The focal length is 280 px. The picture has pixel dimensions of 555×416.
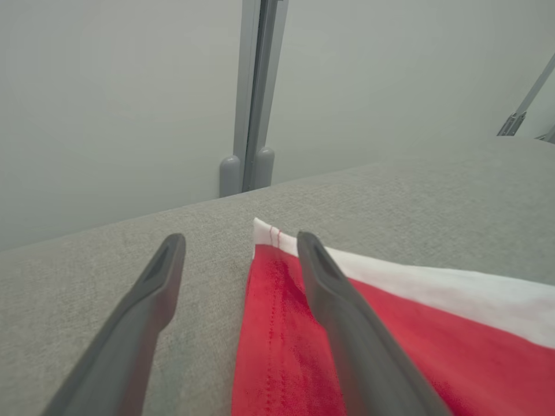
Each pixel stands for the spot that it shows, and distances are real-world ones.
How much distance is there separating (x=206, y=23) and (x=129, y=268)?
1.124 feet

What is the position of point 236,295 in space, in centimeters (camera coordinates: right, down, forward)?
(-2.0, 4.4, 13.9)

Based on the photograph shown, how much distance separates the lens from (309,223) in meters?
0.192

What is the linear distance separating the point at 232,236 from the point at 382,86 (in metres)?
0.557

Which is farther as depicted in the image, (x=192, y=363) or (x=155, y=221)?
(x=155, y=221)

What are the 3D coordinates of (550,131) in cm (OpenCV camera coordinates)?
(85.1, -23.9, 94.8)

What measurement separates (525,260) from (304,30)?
413mm

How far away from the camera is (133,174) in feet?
1.366

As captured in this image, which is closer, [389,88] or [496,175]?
[496,175]

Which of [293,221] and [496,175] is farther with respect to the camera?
[496,175]

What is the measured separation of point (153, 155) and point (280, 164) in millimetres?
263

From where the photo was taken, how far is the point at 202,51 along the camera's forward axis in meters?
0.375

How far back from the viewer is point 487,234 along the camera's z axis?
206 mm

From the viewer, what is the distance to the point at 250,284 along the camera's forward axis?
14.0 centimetres

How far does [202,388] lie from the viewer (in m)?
0.101

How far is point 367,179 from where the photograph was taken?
0.843 ft

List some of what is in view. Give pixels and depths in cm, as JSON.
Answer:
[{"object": "upright metal post", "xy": [258, 88], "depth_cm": 46.8}]

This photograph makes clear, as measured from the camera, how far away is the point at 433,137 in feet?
2.740
